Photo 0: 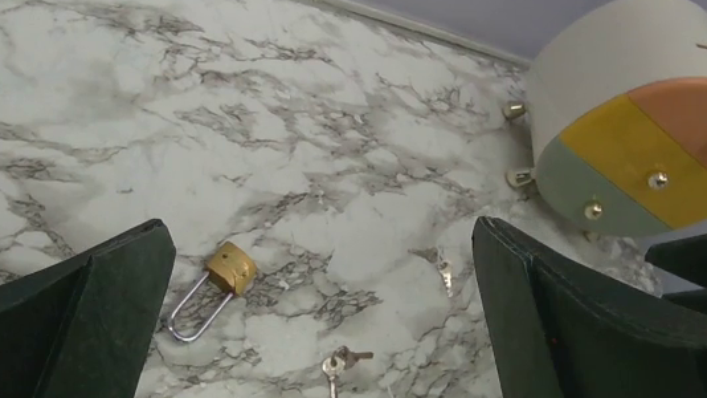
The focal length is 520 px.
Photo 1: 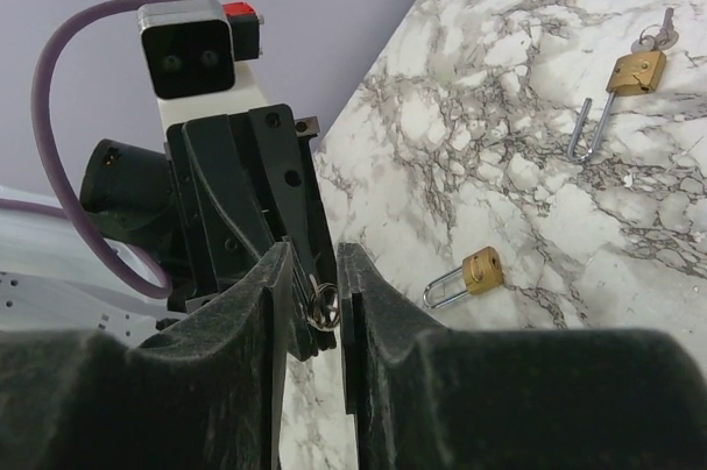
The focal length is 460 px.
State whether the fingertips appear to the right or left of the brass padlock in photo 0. right
